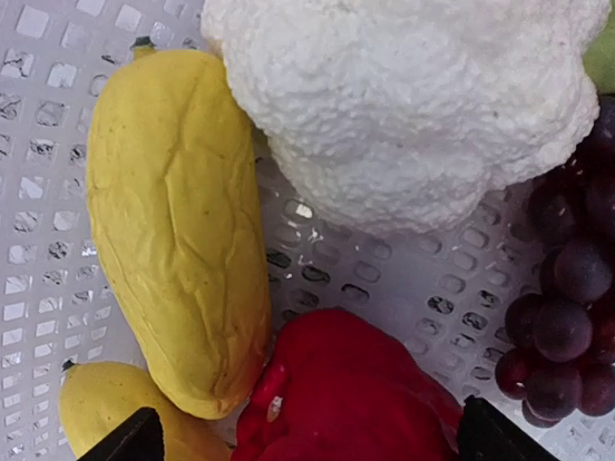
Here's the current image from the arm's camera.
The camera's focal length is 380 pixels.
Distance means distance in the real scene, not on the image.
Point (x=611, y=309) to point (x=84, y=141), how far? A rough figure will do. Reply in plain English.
They're about 7 inches apart.
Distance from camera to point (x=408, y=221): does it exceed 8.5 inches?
no
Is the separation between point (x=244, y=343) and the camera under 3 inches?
no
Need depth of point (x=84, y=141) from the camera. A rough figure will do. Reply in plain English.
Maybe 4 inches.
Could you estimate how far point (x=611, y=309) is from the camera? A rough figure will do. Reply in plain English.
4 inches or so.
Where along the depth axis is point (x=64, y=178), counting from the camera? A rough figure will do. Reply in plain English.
4 inches or so.
